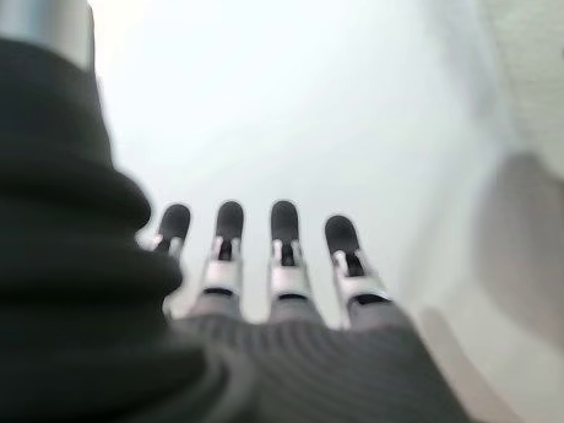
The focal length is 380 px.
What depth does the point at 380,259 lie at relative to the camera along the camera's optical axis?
35.4cm

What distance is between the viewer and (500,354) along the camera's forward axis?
33.1 centimetres

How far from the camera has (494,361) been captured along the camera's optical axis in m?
0.33

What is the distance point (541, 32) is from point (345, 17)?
0.19 meters

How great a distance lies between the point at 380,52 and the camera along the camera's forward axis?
15.62 inches

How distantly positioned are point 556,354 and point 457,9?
0.33 metres

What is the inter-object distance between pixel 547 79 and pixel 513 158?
0.368 feet

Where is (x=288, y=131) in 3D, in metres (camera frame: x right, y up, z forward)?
(0.008, 0.092, 0.432)

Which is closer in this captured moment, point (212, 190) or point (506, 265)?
point (506, 265)

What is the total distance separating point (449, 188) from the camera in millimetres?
347

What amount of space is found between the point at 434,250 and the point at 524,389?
0.354ft

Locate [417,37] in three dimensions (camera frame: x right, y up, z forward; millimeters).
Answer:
(135, 176, 387)

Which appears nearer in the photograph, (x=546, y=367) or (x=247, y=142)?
(x=546, y=367)

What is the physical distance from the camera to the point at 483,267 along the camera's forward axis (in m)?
0.34

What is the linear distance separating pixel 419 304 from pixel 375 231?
2.55 inches

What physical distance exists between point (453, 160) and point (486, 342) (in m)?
0.14

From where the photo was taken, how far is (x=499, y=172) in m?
0.35

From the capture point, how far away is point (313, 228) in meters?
0.39

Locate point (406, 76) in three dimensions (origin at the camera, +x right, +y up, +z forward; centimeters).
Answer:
(12.0, 13.3, 37.9)

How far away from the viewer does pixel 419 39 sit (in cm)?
38.5
